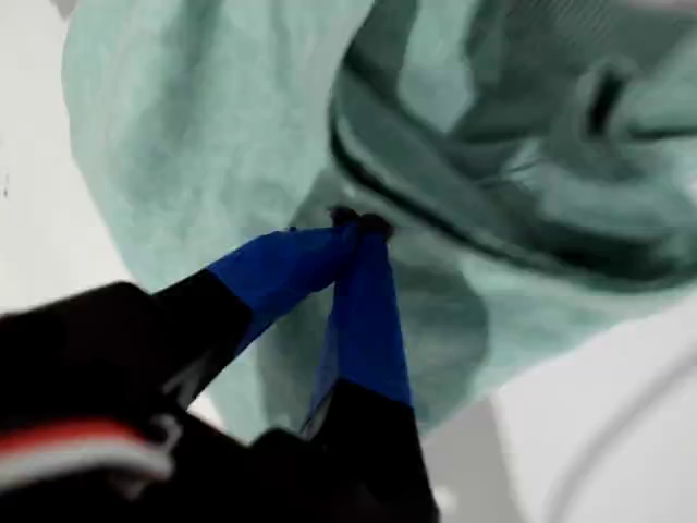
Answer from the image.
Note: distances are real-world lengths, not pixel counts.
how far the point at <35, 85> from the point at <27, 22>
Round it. 3 cm.
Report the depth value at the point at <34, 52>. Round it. 27 cm.
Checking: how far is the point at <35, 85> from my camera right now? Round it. 27 cm.
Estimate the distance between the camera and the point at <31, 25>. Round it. 26 cm.
